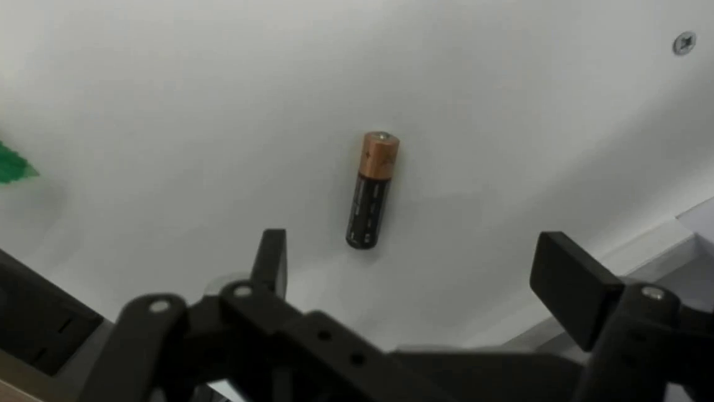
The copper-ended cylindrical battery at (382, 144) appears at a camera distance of 0.172 metres.
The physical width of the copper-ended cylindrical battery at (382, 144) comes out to 0.013 metres.
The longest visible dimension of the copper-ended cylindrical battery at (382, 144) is 0.049 metres.
